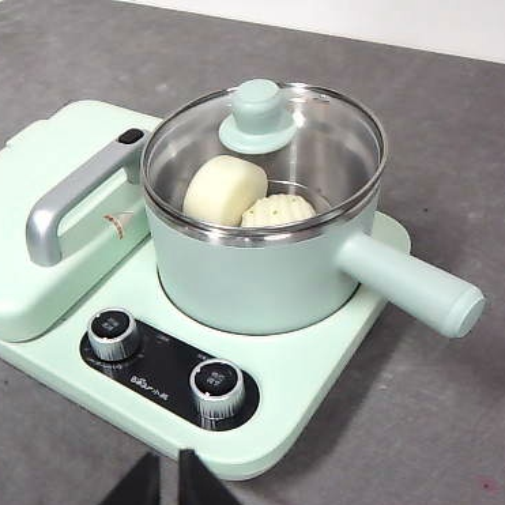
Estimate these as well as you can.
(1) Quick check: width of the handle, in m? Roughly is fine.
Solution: 0.03 meters
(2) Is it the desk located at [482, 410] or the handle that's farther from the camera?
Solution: the desk
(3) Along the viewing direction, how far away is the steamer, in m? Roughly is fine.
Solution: 0.36 meters
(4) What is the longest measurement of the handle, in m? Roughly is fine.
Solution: 0.09 meters
